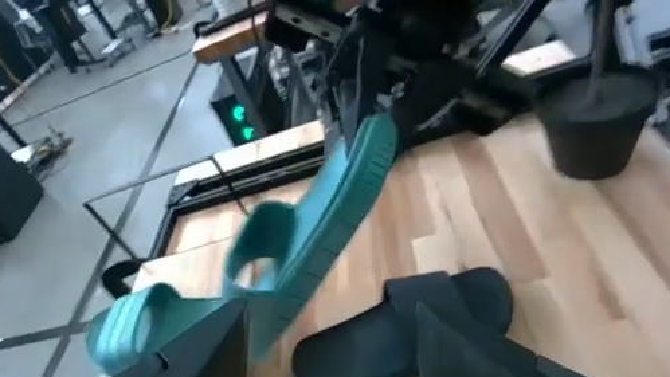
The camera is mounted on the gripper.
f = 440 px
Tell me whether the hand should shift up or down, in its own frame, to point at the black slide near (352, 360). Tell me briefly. You'd move down.
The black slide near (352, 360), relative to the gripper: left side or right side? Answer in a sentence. With respect to the fingers, the black slide near (352, 360) is located on the right.
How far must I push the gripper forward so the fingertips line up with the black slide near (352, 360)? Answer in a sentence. Moving straight along its axis, the tool tip reaches the level of the black slide near (352, 360) after 28.9 cm.
